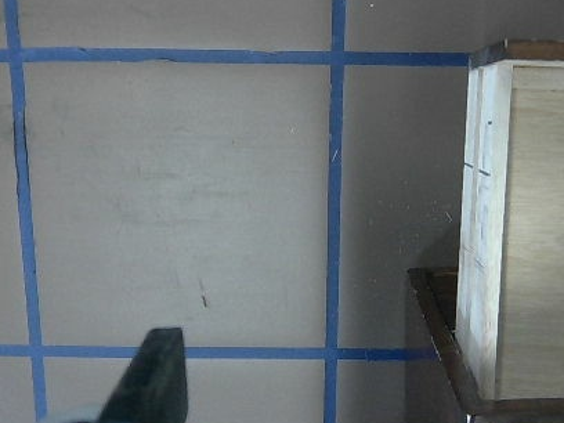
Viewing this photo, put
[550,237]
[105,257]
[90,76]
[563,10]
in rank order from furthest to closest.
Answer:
[105,257] → [90,76] → [563,10] → [550,237]

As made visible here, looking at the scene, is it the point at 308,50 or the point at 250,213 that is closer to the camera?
the point at 308,50

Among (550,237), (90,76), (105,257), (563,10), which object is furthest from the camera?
(105,257)

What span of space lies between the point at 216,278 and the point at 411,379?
17.0 cm

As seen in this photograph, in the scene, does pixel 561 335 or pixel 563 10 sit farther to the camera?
pixel 563 10

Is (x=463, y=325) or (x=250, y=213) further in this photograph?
(x=250, y=213)

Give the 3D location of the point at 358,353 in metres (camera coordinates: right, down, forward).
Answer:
(0.063, 0.115, 0.528)

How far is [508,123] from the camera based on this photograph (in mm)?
314

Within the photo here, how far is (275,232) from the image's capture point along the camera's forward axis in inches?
20.05

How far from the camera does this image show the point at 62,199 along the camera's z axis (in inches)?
20.25

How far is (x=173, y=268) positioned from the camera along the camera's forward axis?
0.522 m

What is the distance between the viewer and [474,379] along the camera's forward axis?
35.7 centimetres

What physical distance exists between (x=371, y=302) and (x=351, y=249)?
4.6 cm

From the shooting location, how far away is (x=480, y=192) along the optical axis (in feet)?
1.127

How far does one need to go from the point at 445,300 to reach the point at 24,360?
343mm

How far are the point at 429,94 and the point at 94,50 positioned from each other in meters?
0.251

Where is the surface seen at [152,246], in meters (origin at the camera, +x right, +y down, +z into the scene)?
(-0.101, 0.027, 0.519)

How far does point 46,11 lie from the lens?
1.579ft

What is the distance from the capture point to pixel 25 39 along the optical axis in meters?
0.487

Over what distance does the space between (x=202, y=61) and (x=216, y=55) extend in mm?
11

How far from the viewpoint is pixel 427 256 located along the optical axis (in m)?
0.505

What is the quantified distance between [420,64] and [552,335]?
0.214 metres

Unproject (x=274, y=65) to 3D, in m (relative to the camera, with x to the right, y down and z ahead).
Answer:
(-0.006, -0.109, 0.479)
